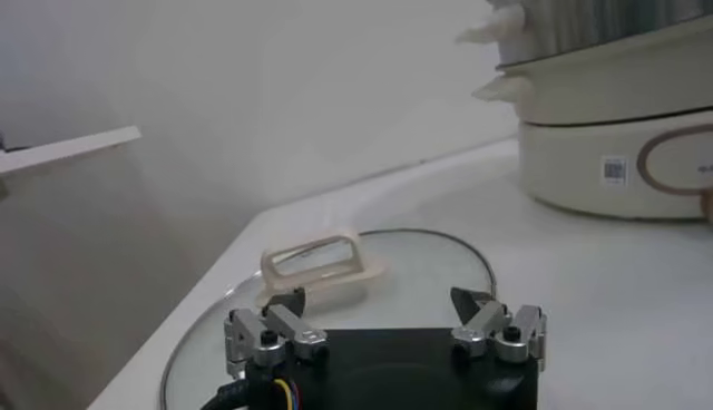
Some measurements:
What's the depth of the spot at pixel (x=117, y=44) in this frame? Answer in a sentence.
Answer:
From the lens, the spot at pixel (x=117, y=44) is about 0.661 metres away.
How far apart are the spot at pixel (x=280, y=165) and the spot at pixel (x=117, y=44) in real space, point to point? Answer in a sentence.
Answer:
The estimated distance from the spot at pixel (x=117, y=44) to the spot at pixel (x=280, y=165) is 0.360 metres.
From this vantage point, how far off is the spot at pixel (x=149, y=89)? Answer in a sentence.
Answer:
Along the camera's viewing axis, the spot at pixel (x=149, y=89) is 0.689 metres out.
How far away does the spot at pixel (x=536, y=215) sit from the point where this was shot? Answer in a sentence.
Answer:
Seen from the camera, the spot at pixel (x=536, y=215) lies at a depth of 0.368 metres.
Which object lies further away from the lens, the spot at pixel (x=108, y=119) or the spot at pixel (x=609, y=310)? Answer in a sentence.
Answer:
Between the spot at pixel (x=609, y=310) and the spot at pixel (x=108, y=119), the one that lies farther from the camera is the spot at pixel (x=108, y=119).
